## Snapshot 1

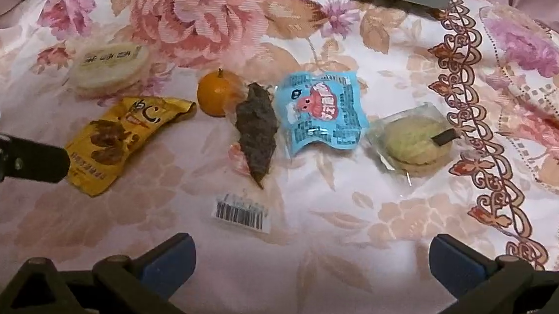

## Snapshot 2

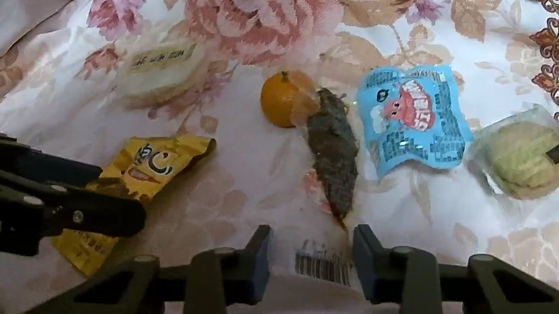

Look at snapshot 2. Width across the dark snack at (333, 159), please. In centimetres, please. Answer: 2.4 cm.
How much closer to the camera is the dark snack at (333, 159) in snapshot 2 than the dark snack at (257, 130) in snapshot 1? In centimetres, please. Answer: 4.6 cm.
